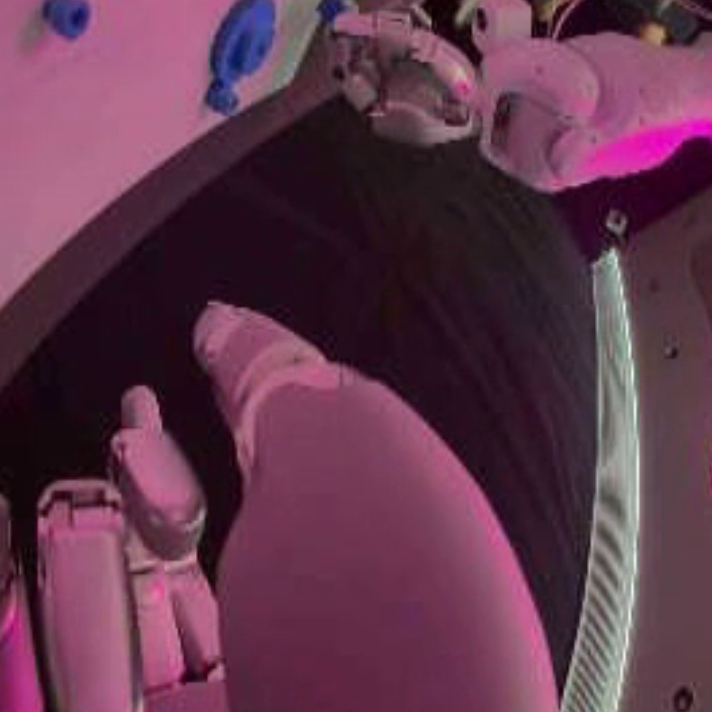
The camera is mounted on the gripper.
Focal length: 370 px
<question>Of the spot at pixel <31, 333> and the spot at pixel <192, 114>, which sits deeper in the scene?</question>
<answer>The spot at pixel <192, 114></answer>
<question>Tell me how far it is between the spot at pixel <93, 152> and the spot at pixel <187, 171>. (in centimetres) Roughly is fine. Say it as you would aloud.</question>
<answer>Seventeen centimetres</answer>
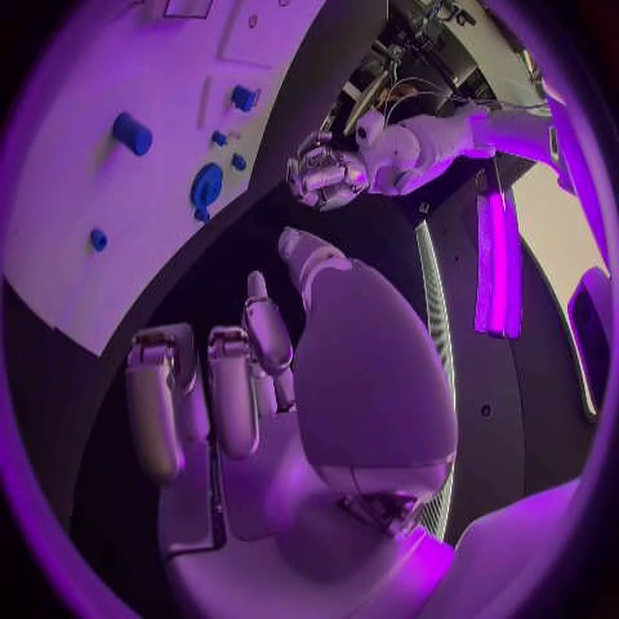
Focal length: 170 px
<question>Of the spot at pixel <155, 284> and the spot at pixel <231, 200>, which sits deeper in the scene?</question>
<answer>The spot at pixel <231, 200></answer>
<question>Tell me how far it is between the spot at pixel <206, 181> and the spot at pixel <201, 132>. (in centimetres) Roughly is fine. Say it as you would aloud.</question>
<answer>Six centimetres</answer>
